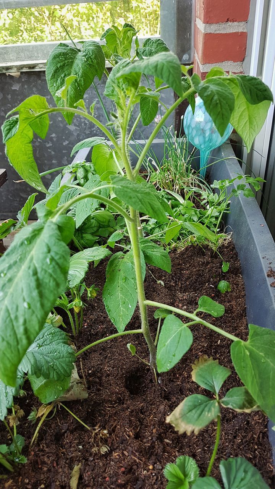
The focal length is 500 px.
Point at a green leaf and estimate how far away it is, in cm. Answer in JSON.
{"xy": [76, 67], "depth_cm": 52.8}
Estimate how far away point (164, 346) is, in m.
0.477
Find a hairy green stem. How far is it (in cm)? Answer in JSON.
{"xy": [142, 289], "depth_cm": 55.9}
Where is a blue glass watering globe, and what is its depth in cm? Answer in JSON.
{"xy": [203, 133], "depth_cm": 85.9}
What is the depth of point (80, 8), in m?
1.188
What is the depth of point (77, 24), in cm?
121.0
